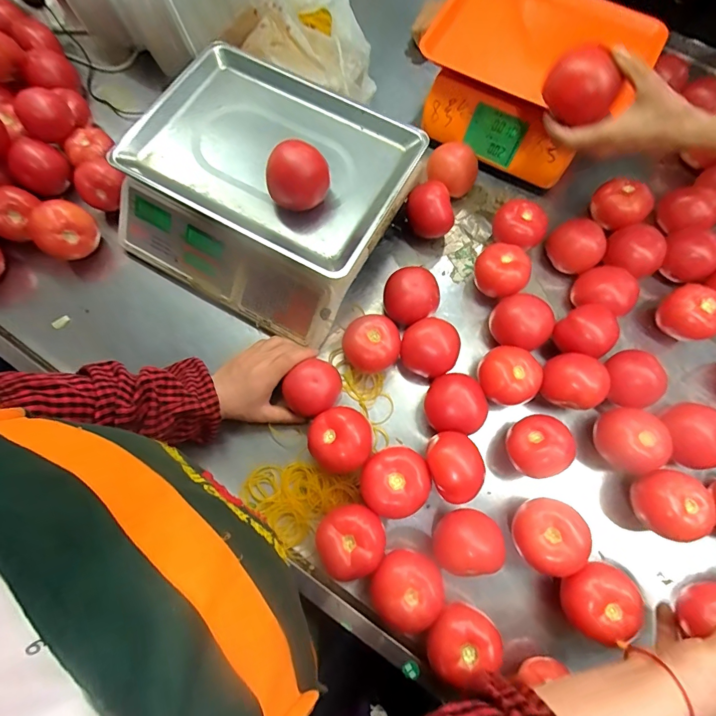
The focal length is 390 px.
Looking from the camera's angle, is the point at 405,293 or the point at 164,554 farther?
the point at 405,293

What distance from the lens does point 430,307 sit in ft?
1.670

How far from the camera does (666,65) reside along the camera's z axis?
1.975 ft

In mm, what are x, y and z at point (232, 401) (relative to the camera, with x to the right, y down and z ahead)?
(-152, 52, 468)

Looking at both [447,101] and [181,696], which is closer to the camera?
[181,696]

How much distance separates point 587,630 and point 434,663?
161 millimetres

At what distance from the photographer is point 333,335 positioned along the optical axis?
55.4 centimetres

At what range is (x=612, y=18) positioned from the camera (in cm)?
54.7

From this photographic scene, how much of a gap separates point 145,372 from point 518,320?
44.4cm

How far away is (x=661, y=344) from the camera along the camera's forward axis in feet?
1.799

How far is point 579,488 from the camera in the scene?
0.522m

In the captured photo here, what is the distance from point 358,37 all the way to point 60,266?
0.621m

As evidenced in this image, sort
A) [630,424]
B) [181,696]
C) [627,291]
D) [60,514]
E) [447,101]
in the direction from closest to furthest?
[181,696]
[60,514]
[630,424]
[627,291]
[447,101]

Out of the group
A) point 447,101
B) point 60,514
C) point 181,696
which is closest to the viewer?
point 181,696

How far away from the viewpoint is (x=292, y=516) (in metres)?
0.467

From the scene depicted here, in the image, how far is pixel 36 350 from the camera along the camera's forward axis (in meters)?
0.526

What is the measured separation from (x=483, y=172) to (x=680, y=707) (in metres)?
0.656

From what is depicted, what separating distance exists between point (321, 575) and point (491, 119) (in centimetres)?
66.5

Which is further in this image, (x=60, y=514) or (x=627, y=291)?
(x=627, y=291)

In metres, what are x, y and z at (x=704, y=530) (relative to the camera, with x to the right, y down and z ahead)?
(0.378, 0.189, 0.422)

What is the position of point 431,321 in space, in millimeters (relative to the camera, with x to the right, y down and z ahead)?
(96, -48, 501)

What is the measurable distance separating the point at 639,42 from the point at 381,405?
627 millimetres

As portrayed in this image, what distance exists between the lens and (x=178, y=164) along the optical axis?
501 mm
